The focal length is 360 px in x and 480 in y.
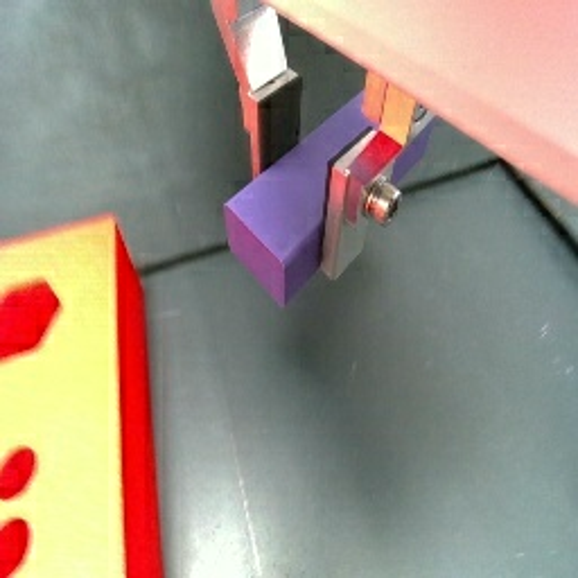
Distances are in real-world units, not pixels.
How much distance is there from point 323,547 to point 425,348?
0.343 feet

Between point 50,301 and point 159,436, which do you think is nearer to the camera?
point 50,301

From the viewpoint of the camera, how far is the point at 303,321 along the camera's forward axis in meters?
0.222

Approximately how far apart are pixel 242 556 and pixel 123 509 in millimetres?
63

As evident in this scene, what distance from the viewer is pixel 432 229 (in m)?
0.258

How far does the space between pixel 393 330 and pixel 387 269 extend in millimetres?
37

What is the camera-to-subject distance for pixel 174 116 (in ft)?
0.735

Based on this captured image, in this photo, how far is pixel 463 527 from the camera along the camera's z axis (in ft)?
0.552

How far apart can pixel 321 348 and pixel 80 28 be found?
20.2 centimetres

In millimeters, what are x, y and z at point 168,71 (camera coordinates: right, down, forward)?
(-71, -103, 219)

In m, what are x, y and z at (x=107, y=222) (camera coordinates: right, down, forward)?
(-0.096, -0.029, 0.193)

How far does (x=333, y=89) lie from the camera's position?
0.796ft

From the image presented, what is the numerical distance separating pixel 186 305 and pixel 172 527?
98 millimetres

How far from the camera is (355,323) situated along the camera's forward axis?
0.221 m

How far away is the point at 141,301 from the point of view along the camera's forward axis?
21.8cm

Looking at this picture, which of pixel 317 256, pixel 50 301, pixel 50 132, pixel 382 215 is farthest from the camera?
pixel 50 132

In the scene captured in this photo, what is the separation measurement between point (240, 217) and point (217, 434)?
100mm

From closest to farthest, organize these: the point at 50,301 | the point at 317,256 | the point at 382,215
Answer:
the point at 382,215 < the point at 317,256 < the point at 50,301

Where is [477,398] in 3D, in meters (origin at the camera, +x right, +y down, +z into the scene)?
(0.110, 0.045, 0.198)

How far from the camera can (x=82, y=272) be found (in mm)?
177

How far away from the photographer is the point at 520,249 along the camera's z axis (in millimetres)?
248

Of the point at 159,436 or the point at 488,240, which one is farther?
the point at 488,240
